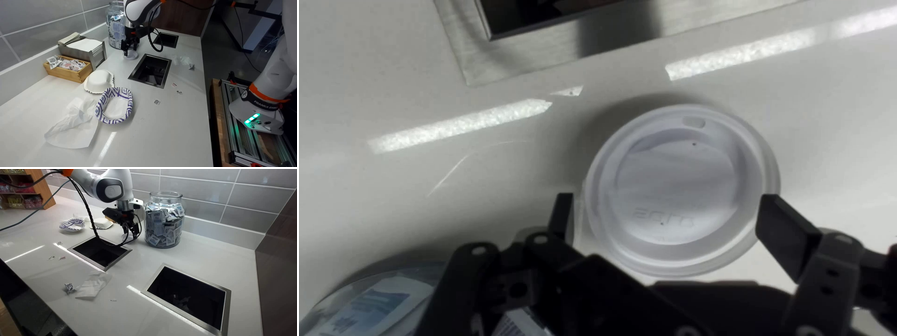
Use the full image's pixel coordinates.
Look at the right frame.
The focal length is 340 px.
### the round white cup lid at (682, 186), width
About 80mm

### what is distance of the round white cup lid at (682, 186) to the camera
About 164mm

